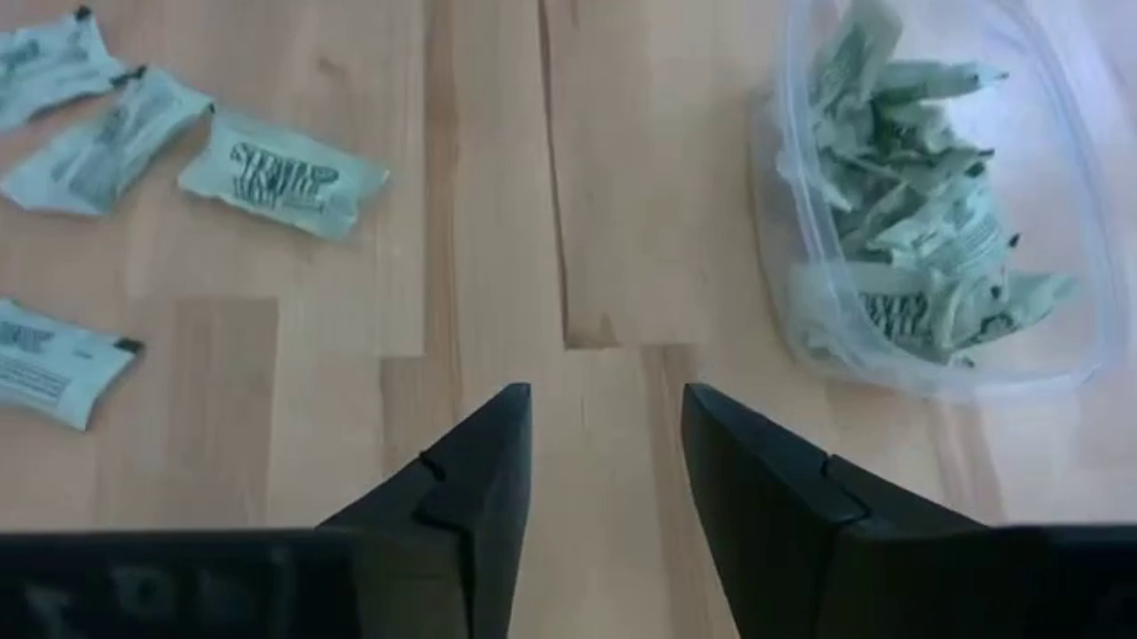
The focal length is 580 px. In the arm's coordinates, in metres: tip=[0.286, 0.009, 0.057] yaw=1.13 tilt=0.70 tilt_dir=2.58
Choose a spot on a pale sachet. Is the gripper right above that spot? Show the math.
Pale sachet: at (267, 169)
Where the gripper would land: (576, 455)
Gap right in the image ≈ -0.099 m
Gap up in the image ≈ 0.084 m
Image right, in the arm's axes = (cos(yaw), sin(yaw)) = (cos(1.13), sin(1.13)) = (0.427, 0.904)
Image up, in the arm's axes = (-sin(yaw), cos(yaw)) = (-0.904, 0.427)
Move = gap right · image right + gap up · image up = -0.099 · (0.427, 0.904) + 0.084 · (-0.904, 0.427) = (-0.118, -0.054) m
Target = tip + move = (0.286, 0.009) + (-0.118, -0.054) = (0.168, -0.045) m
Length of the move = √((-0.118)² + (-0.054)²) = 0.130 m
Lined up (within 0.02 m)? 0.130 ≥ 0.02, so no
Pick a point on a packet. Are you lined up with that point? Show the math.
Packet: at (64, 361)
Where the gripper would land: (576, 455)
Gap right in the image ≈ -0.142 m
Gap up in the image ≈ 0.020 m
Image right, in the arm's axes = (cos(yaw), sin(yaw)) = (cos(1.13), sin(1.13)) = (0.427, 0.904)
Image up, in the arm's axes = (-sin(yaw), cos(yaw)) = (-0.904, 0.427)
Move = gap right · image right + gap up · image up = -0.142 · (0.427, 0.904) + 0.020 · (-0.904, 0.427) = (-0.079, -0.120) m
Target = tip + move = (0.286, 0.009) + (-0.079, -0.120) = (0.207, -0.111) m
Length of the move = √((-0.079)² + (-0.120)²) = 0.144 m
Lined up (within 0.02 m)? 0.144 ≥ 0.02, so no
